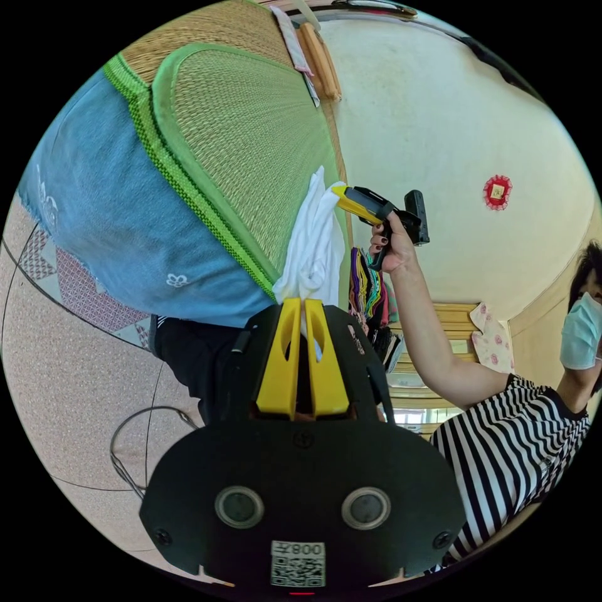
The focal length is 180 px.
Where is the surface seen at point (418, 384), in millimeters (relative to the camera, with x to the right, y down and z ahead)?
(1522, 1030, 1912)

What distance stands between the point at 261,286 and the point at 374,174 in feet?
4.65

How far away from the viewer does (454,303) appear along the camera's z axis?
2143 millimetres

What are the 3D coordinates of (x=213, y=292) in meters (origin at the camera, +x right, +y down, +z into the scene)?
(-0.119, -0.018, 0.216)

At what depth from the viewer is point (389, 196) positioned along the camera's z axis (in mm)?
1182

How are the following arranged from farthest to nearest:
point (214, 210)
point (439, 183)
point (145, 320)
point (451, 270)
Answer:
point (451, 270), point (439, 183), point (145, 320), point (214, 210)

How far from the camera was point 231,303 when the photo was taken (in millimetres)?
241

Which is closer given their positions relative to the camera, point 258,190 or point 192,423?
point 258,190

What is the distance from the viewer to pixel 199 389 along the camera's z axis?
1.097 feet

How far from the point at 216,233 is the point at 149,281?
12.8 centimetres

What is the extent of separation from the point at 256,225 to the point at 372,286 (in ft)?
4.41

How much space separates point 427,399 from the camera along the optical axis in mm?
1773

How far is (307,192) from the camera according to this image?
36.3 centimetres

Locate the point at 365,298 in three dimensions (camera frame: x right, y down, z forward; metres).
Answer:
(0.537, -0.068, 1.465)

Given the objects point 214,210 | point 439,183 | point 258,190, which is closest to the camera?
point 214,210

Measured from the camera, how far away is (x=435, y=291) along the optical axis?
2.06m

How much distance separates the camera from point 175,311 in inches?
9.87

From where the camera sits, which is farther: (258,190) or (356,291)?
(356,291)

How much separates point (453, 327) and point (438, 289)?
0.61 metres

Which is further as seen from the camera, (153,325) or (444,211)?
(444,211)

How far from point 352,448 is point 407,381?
101.67 inches

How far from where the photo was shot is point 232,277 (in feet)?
0.65

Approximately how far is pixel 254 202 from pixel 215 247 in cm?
7.7
